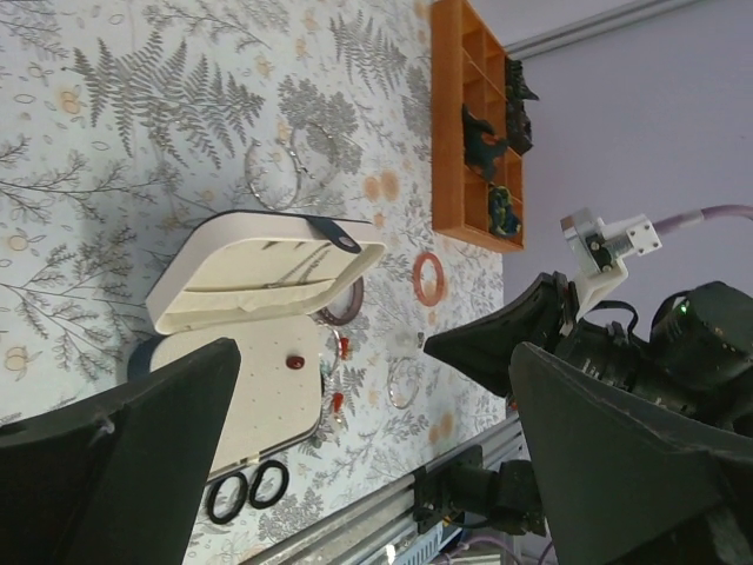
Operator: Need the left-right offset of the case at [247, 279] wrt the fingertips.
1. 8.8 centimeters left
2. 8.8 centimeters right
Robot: 1
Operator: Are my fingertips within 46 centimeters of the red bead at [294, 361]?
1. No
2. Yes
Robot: 2
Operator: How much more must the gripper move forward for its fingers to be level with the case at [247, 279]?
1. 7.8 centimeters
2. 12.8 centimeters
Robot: 2
